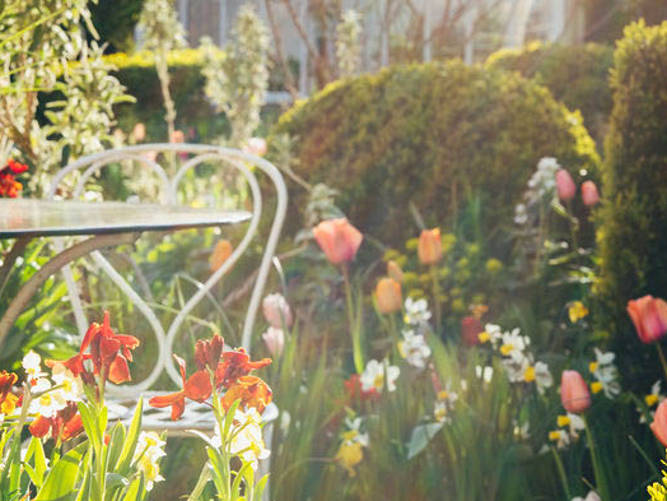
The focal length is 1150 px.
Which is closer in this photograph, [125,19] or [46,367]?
[46,367]

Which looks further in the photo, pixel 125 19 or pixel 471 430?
pixel 125 19

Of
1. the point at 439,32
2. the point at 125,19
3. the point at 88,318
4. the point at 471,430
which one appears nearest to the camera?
the point at 471,430

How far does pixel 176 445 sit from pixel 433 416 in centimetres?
84

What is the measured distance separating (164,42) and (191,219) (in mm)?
3866

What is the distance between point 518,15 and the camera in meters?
13.1

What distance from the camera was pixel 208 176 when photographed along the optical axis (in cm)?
759

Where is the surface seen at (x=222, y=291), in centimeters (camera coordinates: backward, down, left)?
(-501, 17, 48)

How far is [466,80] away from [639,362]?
1.77 m

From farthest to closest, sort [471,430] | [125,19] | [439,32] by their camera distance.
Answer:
[125,19] > [439,32] > [471,430]

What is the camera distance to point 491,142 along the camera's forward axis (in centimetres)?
488

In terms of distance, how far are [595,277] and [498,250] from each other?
95 centimetres

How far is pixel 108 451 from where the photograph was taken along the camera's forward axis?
5.40ft

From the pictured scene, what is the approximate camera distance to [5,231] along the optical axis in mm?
2278

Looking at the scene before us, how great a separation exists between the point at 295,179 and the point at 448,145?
0.68 m

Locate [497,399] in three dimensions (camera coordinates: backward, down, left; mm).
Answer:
(-3440, 443, -488)

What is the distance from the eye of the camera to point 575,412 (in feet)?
10.2

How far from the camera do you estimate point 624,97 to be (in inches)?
149

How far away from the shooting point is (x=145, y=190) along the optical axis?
5466 mm

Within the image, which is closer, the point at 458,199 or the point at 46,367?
the point at 46,367

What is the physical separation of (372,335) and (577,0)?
28.6 feet

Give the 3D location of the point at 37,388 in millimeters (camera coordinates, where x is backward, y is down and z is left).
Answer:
(-1816, 213, 459)

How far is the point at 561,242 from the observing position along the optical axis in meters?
4.63
